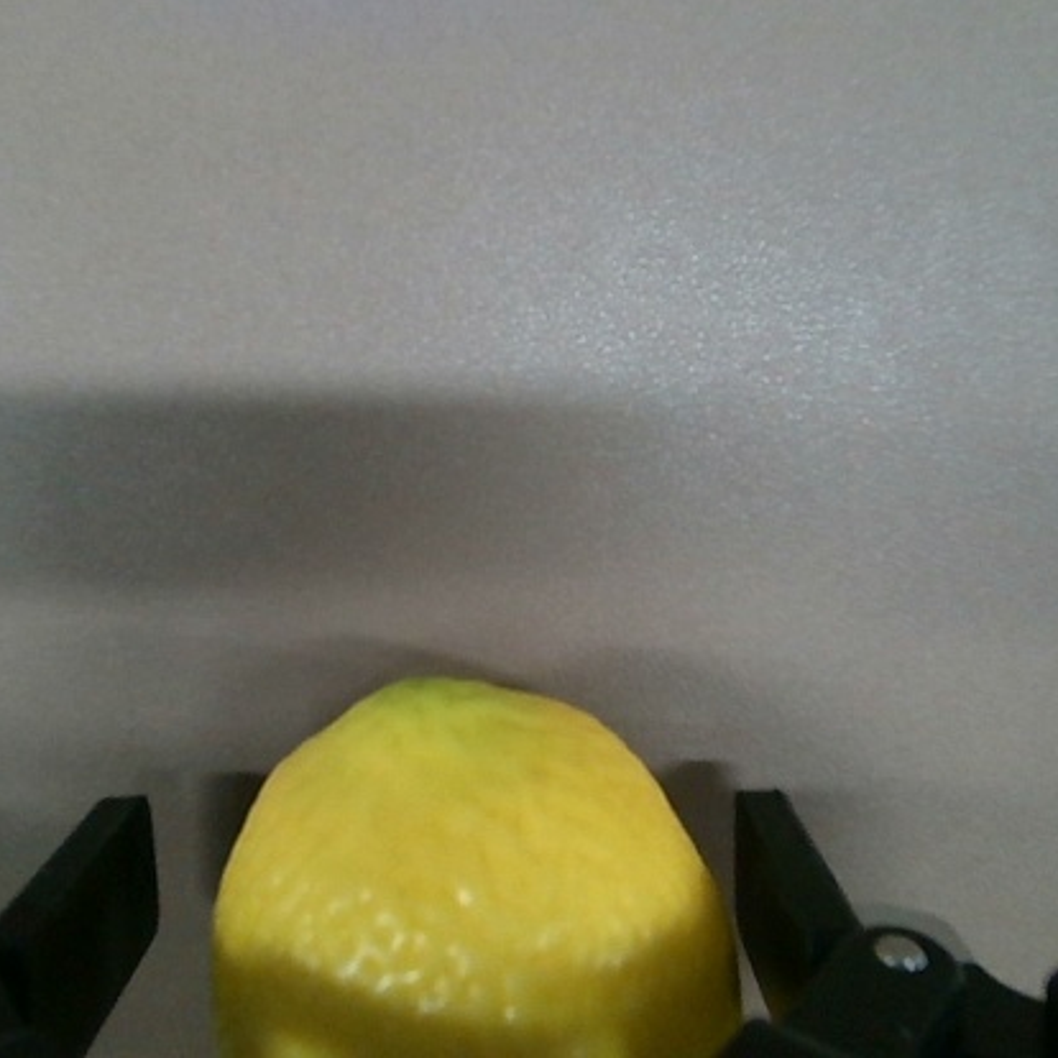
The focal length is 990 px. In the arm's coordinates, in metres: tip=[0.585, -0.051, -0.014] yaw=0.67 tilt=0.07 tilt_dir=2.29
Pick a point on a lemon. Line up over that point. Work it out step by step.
Lemon: at (476, 875)
Where the gripper would land: (447, 808)
Gap right in the image ≈ 0.006 m
Gap up in the image ≈ 0.014 m, after correcting for the viewing angle (in raw pixels, the point is below the landing spot)
Image right, in the arm's axes = (cos(yaw), sin(yaw)) = (cos(0.67), sin(0.67)) = (0.784, 0.621)
Image up, in the arm's axes = (-sin(yaw), cos(yaw)) = (-0.621, 0.784)
Move = gap right × image right + gap up × image up = 0.006 × (0.784, 0.621) + 0.014 × (-0.621, 0.784) = (-0.004, 0.015) m
Goal = tip + move = (0.585, -0.051) + (-0.004, 0.015) = (0.581, -0.036) m
Length of the move = √((-0.004)² + 0.015²) = 0.016 m
Lined up before moving (within 0.02 m)? 0.016 < 0.02, so yes
